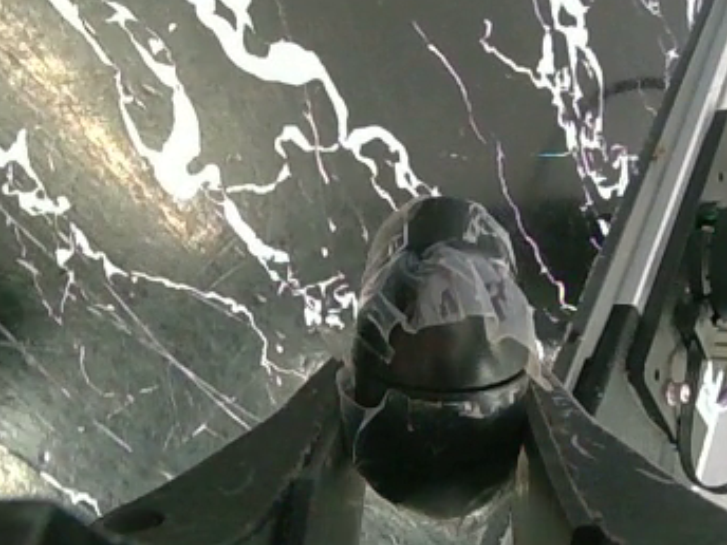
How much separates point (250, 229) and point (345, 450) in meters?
0.124

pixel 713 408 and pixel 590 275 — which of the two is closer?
pixel 590 275

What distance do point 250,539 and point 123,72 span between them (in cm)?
15.6

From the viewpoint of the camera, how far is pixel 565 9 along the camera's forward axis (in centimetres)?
34.8

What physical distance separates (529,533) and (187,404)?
0.423ft

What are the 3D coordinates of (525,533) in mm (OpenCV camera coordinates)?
(20, 33, 102)

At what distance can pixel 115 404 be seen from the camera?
19.5 cm

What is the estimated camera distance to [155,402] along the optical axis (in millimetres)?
202

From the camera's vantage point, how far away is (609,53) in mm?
379

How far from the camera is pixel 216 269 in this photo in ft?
0.705

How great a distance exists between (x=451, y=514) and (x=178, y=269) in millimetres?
111

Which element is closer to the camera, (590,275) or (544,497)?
(544,497)

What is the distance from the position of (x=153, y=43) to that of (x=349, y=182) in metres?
0.073

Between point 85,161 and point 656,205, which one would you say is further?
point 656,205

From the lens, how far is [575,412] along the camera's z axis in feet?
0.353

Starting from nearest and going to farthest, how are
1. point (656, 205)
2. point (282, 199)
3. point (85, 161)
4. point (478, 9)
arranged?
1. point (85, 161)
2. point (282, 199)
3. point (478, 9)
4. point (656, 205)

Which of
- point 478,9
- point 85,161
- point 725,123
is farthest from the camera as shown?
point 725,123

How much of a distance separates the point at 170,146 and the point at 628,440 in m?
0.275

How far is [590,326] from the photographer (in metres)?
0.375

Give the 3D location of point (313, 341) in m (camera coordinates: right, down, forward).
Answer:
(-0.014, 0.020, 0.240)

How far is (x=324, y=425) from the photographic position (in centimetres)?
10.3

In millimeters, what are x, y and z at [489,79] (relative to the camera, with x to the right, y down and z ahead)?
(47, -73, 305)

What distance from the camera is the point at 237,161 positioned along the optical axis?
0.220m
